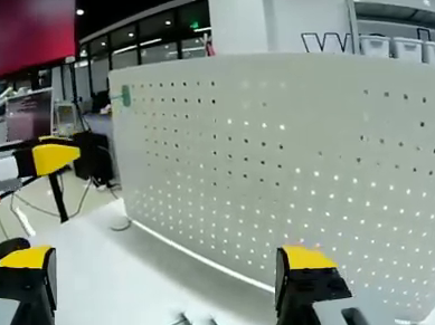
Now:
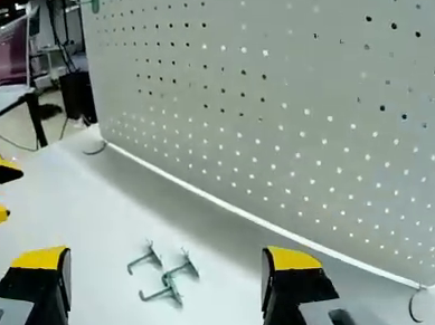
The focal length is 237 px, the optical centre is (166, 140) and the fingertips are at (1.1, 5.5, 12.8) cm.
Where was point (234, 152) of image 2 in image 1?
[252, 225]
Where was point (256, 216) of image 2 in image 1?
[271, 284]
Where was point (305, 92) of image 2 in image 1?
[312, 177]
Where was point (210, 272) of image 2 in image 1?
out of view
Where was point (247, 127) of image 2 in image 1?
[264, 207]
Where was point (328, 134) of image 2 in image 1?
[330, 208]
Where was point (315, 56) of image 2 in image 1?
[320, 145]
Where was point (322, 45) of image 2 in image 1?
[324, 136]
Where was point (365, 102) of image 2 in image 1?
[360, 180]
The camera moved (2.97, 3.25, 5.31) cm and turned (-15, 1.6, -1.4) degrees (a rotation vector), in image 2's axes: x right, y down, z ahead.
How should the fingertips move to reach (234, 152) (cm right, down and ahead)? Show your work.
Match in image 1: (252, 225)
Lens distortion: too large to triangulate
Depth by eye: about 29.4 cm
Right of the camera: about 8.7 cm
Down from the camera: about 1.5 cm
Offset = (right, down, depth) - fingertips = (8.7, 1.5, 29.4) - (1.1, 5.5, 12.8) = (7.6, -4.0, 16.6) cm
Between the fingers? no
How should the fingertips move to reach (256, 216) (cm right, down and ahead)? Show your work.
Match in image 1: (271, 284)
Lens distortion: too large to triangulate
Depth by eye: about 30.7 cm
Right of the camera: about 12.9 cm
Down from the camera: about 10.7 cm
Offset = (right, down, depth) - fingertips = (12.9, 10.7, 30.7) - (1.1, 5.5, 12.8) = (11.8, 5.2, 17.9) cm
Between the fingers? no
